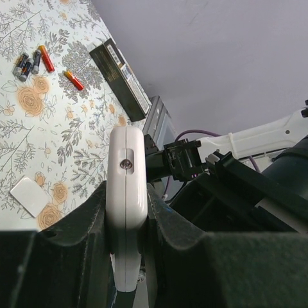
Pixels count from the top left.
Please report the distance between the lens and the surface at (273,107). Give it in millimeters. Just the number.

767

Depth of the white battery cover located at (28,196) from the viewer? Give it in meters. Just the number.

0.307

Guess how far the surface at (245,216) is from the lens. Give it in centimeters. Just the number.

15.7

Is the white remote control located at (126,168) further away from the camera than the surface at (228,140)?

Nope.

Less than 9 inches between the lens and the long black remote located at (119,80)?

Nope.

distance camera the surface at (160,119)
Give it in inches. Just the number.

30.2

